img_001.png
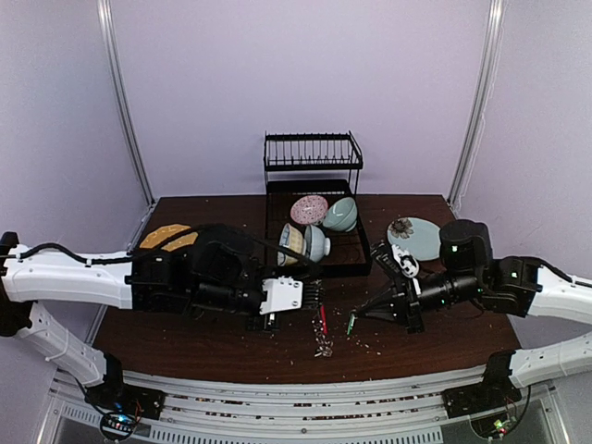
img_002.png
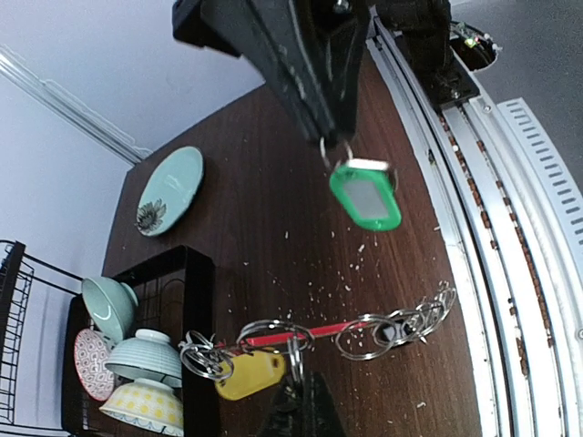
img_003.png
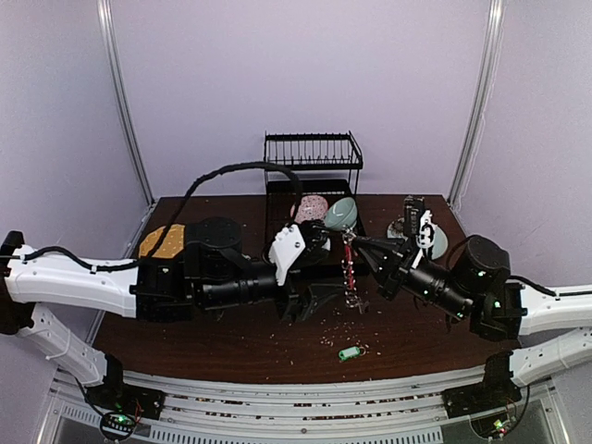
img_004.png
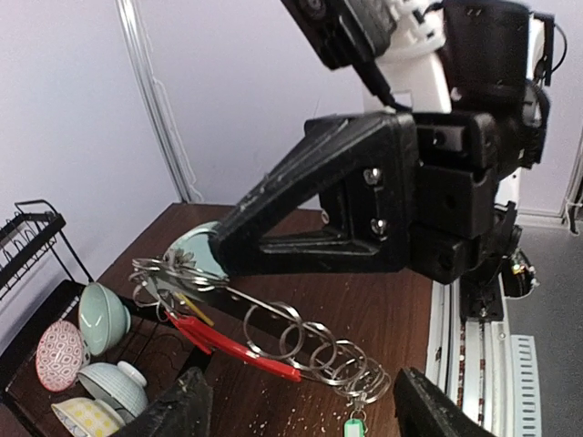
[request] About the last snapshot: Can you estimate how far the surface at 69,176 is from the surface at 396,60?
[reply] The 3D distance between the surface at 396,60 and the surface at 69,176 comes to 69.0 centimetres.
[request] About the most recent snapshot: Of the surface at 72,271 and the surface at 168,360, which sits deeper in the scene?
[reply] Of the surface at 72,271 and the surface at 168,360, the camera is farther from the surface at 72,271.
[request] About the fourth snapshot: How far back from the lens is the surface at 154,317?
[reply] The surface at 154,317 is at a depth of 45.5 centimetres.
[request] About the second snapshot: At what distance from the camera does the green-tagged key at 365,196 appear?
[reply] The range from the camera to the green-tagged key at 365,196 is 11.6 centimetres.
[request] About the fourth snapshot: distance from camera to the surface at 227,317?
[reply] The depth of the surface at 227,317 is 47.9 centimetres.
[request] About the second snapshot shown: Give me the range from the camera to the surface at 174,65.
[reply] The camera's distance to the surface at 174,65 comes out to 57.9 centimetres.
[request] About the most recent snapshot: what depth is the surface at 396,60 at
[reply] The depth of the surface at 396,60 is 11.2 centimetres.
